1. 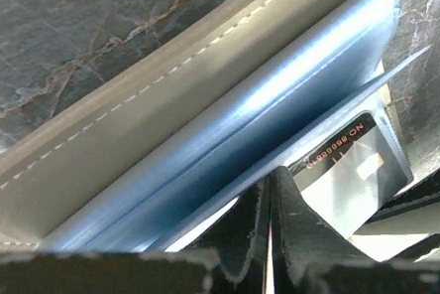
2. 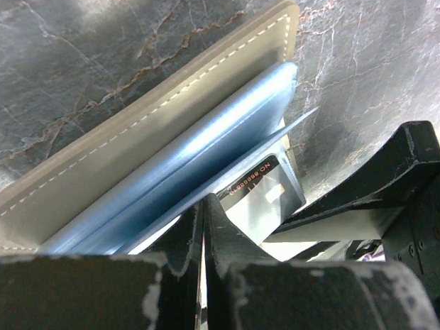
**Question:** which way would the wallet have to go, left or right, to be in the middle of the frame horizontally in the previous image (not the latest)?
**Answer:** right

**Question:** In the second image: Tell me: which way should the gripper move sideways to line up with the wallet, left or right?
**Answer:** left

